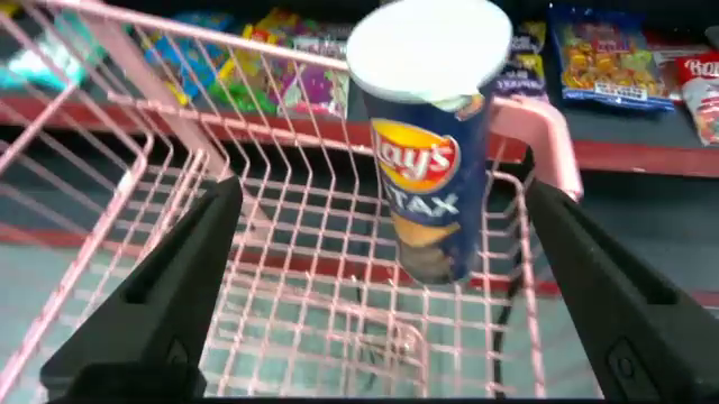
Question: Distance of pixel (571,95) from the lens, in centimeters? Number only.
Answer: 53.4

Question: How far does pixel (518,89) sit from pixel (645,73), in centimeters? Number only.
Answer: 19.2

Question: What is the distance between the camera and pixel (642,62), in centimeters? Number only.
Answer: 57.7

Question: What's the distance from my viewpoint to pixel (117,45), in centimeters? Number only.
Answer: 30.2

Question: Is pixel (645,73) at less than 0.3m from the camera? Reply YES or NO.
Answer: NO.

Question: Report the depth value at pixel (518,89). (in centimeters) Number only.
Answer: 56.3

